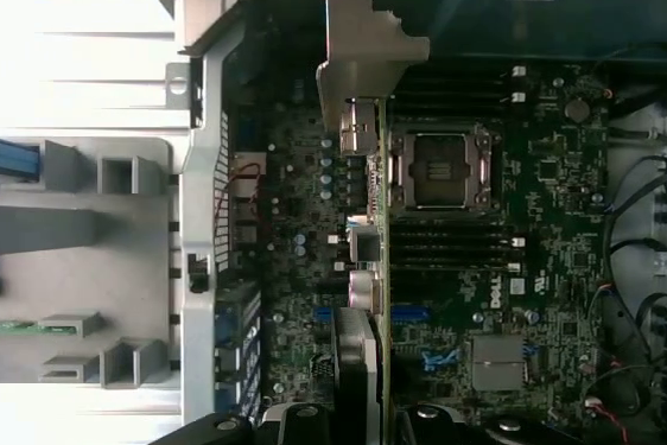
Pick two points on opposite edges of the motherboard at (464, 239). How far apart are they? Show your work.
Physical span: about 28.4 cm
Edges: (260, 230), (601, 245)
Span in pixels = sqrt((601 - 260)^2 + (245 - 230)^2) = 341 px
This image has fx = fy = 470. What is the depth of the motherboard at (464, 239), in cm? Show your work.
Depth = focal length * physical span / span in pixels = 470 * 28.4 / 341 = 39.1 cm
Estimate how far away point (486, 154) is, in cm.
37.9
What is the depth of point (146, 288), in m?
0.395
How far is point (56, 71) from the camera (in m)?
0.391
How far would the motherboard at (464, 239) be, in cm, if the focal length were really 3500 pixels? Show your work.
Depth = focal length * physical span / span in pixels = 3500 * 28.4 / 341 = 291.5 cm
